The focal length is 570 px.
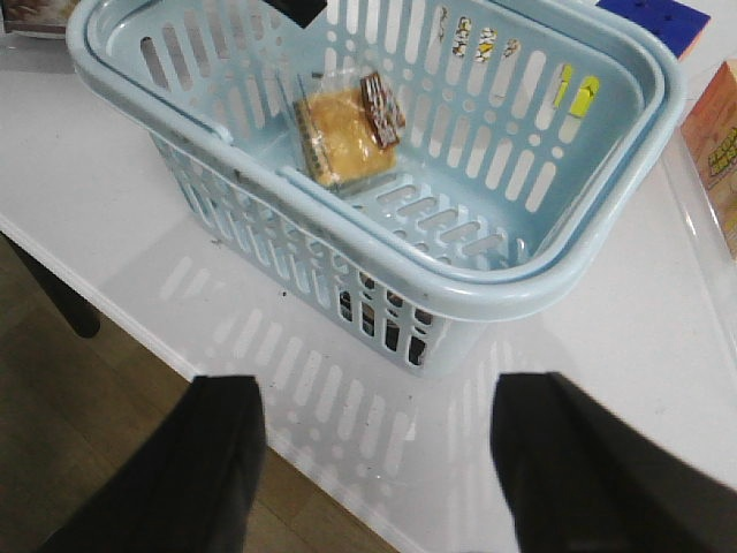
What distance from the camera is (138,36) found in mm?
352

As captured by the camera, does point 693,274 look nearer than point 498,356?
No

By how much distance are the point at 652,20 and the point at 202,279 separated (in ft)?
1.46

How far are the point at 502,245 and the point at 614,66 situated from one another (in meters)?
0.17

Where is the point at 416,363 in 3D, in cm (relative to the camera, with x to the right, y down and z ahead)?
(3.6, 6.9, 39.2)

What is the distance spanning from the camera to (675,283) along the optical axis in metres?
0.46

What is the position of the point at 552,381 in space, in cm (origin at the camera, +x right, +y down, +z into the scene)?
(3.5, 2.2, 10.6)

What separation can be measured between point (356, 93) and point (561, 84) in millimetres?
155

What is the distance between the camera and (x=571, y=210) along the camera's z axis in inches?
10.62

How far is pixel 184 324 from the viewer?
429mm

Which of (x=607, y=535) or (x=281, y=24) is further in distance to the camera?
(x=281, y=24)

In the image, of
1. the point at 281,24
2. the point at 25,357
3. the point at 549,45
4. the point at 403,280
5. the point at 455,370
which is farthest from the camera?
the point at 25,357

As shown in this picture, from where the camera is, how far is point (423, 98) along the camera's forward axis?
45.6 centimetres

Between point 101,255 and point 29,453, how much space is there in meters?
0.89

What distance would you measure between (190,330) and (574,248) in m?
0.29

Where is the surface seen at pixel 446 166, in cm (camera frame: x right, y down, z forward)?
(7.0, -8.3, 48.9)

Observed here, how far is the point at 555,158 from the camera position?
0.41m

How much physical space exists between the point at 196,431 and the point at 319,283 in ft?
0.99

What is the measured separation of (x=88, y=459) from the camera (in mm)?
1128

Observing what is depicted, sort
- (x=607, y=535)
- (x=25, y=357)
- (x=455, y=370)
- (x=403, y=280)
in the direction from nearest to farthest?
1. (x=607, y=535)
2. (x=403, y=280)
3. (x=455, y=370)
4. (x=25, y=357)

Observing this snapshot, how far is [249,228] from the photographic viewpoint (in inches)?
15.39

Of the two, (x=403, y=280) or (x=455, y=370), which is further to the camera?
(x=455, y=370)

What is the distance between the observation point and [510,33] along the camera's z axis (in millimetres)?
374
